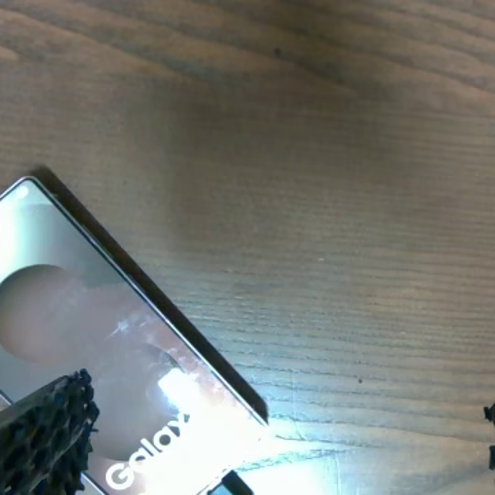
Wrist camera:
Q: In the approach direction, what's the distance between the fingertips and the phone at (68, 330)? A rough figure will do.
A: 0.09 m
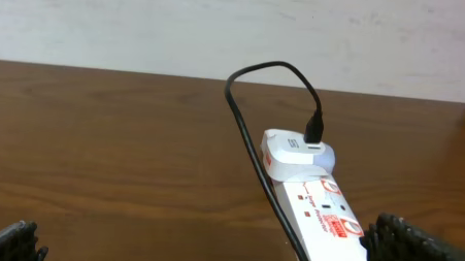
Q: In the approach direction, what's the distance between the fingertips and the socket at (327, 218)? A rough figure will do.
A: 0.18 m
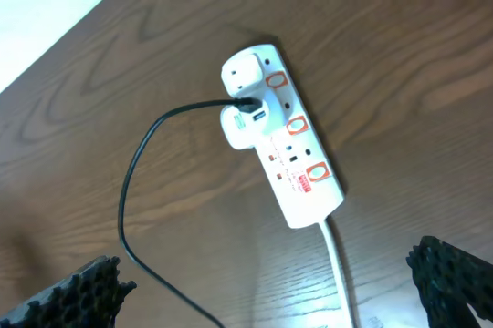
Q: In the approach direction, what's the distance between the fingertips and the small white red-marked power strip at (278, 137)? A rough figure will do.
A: 0.24 m
